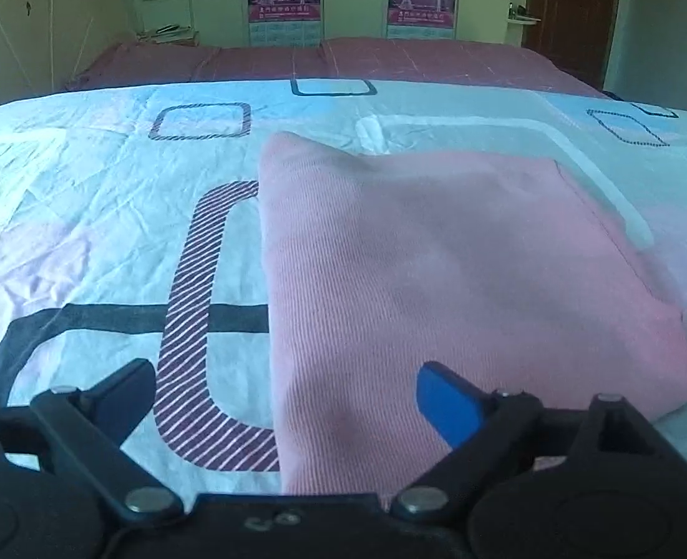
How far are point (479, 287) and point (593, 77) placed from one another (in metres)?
3.748

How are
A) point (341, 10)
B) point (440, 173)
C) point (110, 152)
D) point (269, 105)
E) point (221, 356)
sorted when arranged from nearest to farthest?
point (221, 356), point (440, 173), point (110, 152), point (269, 105), point (341, 10)

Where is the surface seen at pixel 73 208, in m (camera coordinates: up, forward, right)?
(0.055, 0.325, -0.215)

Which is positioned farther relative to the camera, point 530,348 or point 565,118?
point 565,118

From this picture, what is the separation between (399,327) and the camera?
0.647ft

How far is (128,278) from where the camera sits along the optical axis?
0.886ft

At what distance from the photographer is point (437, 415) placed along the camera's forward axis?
0.126 meters

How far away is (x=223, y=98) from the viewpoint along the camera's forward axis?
0.525 meters

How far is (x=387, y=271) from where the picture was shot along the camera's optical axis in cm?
22.0

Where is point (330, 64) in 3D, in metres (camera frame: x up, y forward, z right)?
(0.767, 1.538, -0.033)

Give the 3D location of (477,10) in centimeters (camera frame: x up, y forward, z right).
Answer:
(150.6, 225.6, 80.5)

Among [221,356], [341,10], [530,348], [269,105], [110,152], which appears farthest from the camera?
[341,10]

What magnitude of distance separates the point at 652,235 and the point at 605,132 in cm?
24.8

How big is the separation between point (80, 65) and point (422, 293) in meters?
1.727

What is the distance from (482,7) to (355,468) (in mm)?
2753

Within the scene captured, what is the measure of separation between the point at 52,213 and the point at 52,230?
0.026m

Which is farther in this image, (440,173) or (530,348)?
(440,173)

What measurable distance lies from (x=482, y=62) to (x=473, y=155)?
1.488 m

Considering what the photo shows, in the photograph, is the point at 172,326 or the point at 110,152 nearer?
the point at 172,326

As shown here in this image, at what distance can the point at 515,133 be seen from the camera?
1.592 ft

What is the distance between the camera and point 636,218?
0.360 meters

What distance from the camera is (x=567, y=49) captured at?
286.3cm

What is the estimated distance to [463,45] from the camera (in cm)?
180.6
